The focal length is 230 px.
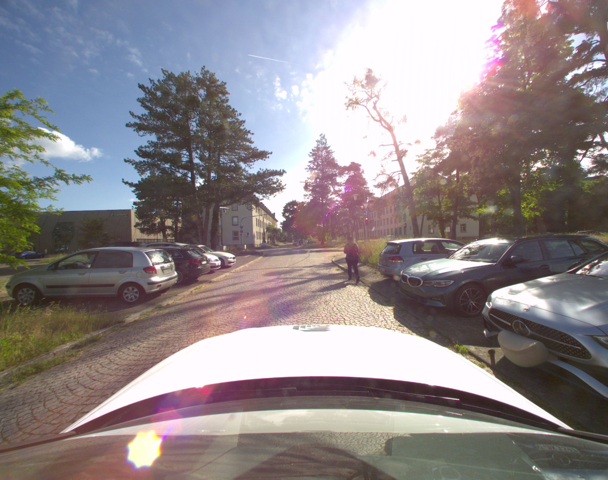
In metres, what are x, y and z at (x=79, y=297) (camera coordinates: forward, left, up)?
(6.02, 6.04, -1.54)

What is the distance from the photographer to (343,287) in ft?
23.9

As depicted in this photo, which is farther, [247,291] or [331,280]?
[331,280]

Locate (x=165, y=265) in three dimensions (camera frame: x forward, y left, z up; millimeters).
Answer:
(6837, 4287, -797)

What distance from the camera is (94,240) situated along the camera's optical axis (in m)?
40.4

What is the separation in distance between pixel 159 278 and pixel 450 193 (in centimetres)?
2629

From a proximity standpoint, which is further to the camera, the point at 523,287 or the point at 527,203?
the point at 527,203

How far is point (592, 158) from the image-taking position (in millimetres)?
6925

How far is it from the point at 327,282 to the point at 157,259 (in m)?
5.77

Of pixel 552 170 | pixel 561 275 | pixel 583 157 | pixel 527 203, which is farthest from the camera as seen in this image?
pixel 527 203

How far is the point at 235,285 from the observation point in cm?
845

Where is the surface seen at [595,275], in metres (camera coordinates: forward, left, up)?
(2.97, -3.75, -0.47)

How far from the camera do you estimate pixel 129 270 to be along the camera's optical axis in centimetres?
603

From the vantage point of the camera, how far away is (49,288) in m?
5.82

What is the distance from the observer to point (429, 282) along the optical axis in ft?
15.5

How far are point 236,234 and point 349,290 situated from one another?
54265 millimetres

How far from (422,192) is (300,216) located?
36172 millimetres

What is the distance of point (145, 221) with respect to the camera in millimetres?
48549

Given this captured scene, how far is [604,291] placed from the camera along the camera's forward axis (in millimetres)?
2419

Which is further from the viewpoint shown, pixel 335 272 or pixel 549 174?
pixel 549 174

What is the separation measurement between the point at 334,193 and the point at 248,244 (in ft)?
78.2

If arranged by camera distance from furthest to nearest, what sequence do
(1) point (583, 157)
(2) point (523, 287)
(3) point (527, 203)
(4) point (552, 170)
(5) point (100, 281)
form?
(3) point (527, 203) > (4) point (552, 170) > (1) point (583, 157) > (5) point (100, 281) > (2) point (523, 287)

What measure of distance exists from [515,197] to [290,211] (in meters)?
49.6
